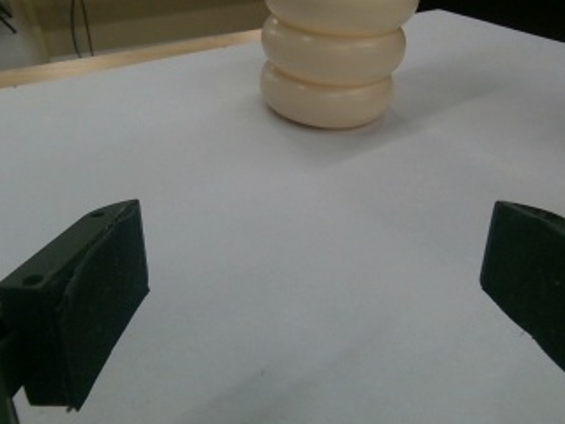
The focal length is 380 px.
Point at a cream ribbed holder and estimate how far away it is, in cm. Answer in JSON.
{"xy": [332, 39], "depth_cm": 24.2}
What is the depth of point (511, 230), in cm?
9.1
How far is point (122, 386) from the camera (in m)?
0.135
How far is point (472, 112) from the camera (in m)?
0.323
